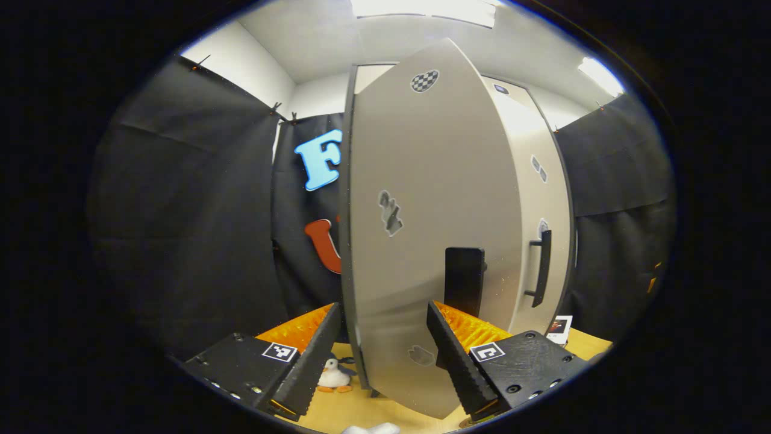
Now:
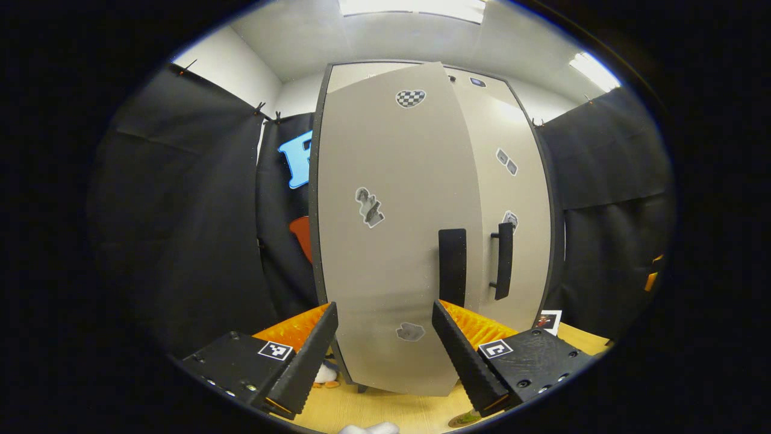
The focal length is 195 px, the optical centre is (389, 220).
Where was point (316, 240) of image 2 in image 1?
[346, 245]
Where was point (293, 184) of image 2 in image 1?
[309, 186]
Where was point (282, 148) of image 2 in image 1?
[298, 149]
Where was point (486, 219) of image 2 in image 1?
[526, 226]
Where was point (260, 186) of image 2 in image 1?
[275, 187]
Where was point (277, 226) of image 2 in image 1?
[293, 228]
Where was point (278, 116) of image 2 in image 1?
[294, 116]
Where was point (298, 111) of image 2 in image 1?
[315, 113]
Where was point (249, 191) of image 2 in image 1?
[264, 192]
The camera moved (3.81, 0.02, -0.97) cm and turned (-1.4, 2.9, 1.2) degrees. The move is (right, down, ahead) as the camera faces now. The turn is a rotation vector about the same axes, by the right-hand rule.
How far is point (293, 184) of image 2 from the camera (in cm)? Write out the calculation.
Same point in image 1: (309, 186)
Lens distortion: too large to triangulate
Depth by eye ≈ 82.6 cm
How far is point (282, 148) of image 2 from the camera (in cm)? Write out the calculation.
Same point in image 1: (298, 149)
Lens distortion: too large to triangulate
Depth by eye ≈ 79.8 cm
